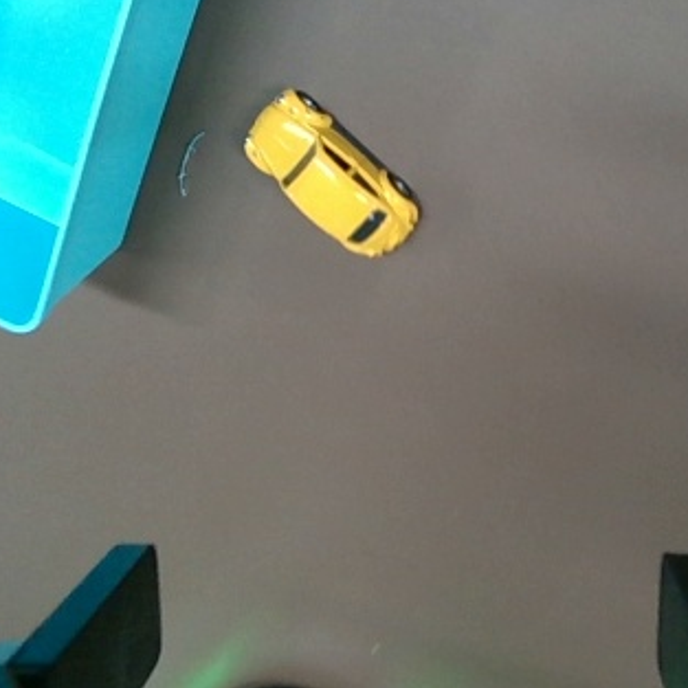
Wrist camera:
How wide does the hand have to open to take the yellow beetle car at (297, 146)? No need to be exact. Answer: 0.05 meters.
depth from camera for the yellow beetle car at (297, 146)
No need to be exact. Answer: 0.47 meters.
